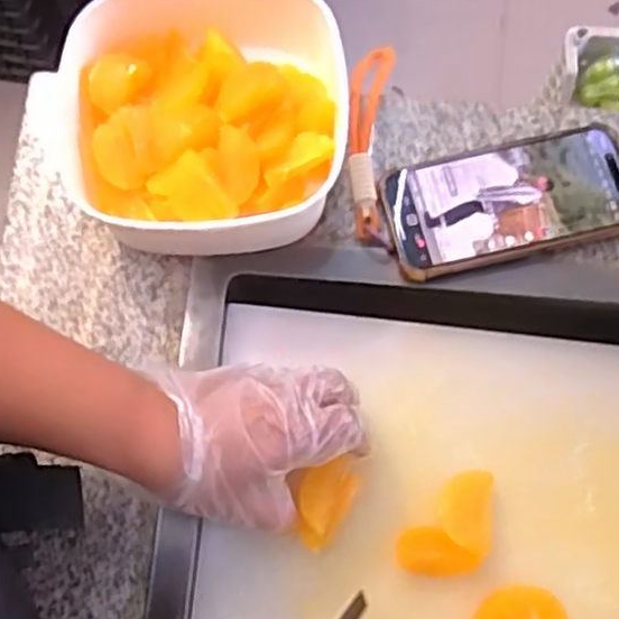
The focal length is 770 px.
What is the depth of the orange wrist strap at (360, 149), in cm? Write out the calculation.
Edge pixels: (372, 50), (368, 245)
Real size ~ 12.8 cm
Size in pixels = sqrt((372 - 368)**2 + (245 - 50)**2) = 195 px
Depth = focal length * real size / size in pixels = 770 * 12.8 / 195 = 50.5 cm
